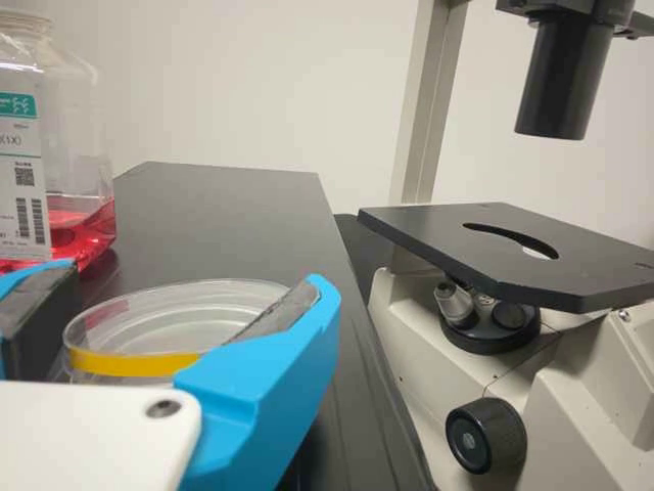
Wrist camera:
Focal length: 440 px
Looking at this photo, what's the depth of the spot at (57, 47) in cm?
about 25.1 centimeters
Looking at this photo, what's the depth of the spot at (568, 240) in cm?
about 34.3 centimeters
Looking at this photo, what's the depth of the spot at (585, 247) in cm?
about 33.2 centimeters
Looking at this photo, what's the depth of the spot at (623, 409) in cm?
about 24.7 centimeters
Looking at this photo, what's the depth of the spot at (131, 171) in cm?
about 55.3 centimeters
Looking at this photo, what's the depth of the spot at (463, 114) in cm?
about 100.6 centimeters
